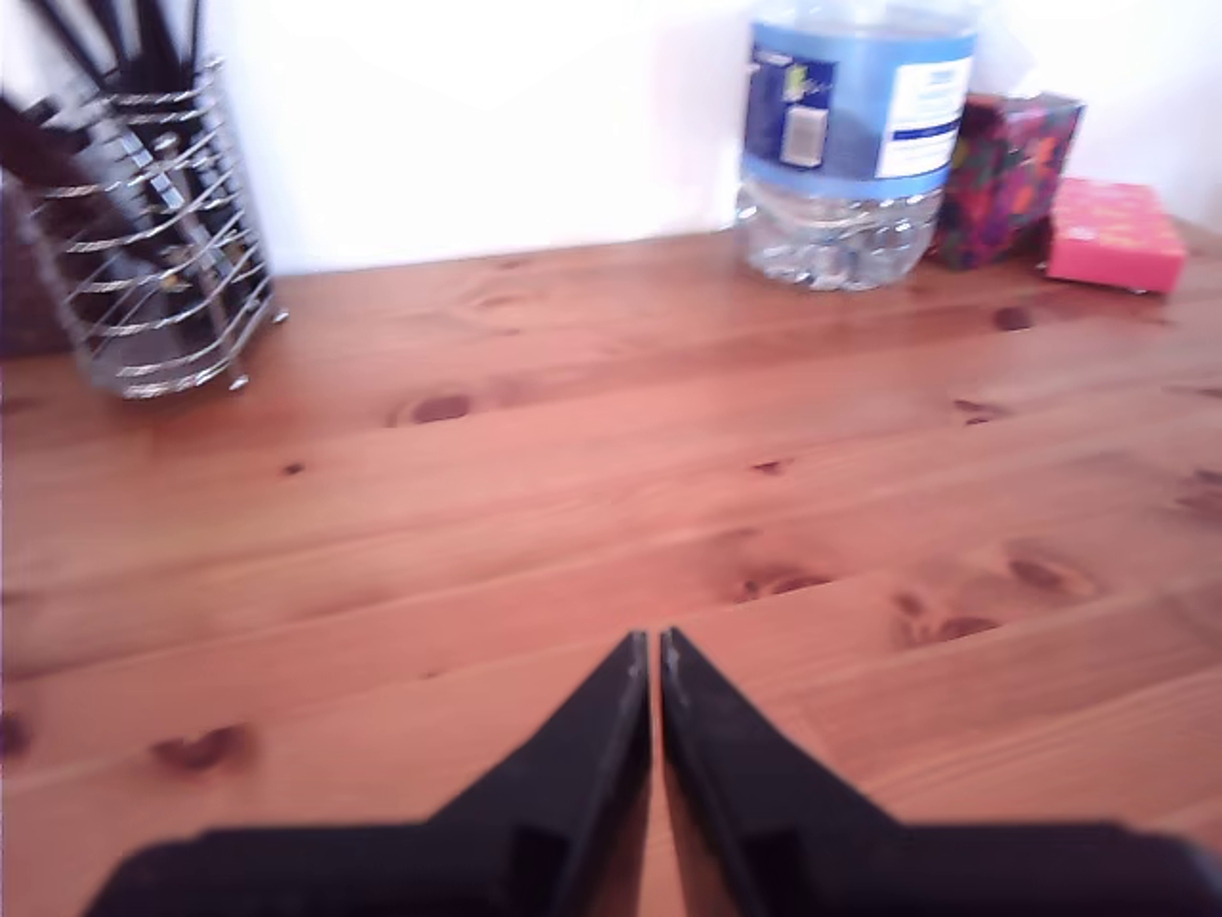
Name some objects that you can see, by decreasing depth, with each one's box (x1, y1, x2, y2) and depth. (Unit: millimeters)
- pink box: [1046, 178, 1186, 292], 659 mm
- colorful patterned box: [932, 94, 1083, 269], 632 mm
- clear plastic water bottle: [735, 0, 981, 290], 558 mm
- silver wire utensil holder: [25, 59, 286, 399], 493 mm
- black utensil: [136, 0, 181, 94], 479 mm

